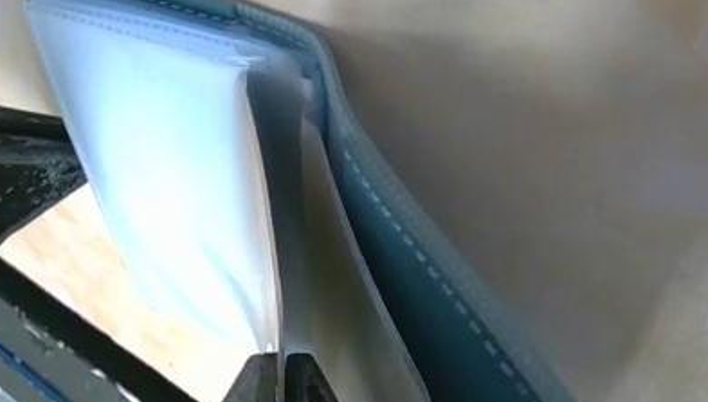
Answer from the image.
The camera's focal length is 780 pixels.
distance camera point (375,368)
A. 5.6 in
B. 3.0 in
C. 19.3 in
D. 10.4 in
A
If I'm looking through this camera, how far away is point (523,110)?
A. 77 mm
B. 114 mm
B
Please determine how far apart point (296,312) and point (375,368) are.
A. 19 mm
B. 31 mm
A
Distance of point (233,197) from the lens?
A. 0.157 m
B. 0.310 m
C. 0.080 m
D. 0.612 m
A
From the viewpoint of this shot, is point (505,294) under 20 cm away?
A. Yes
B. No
A
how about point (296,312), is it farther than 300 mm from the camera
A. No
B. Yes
A
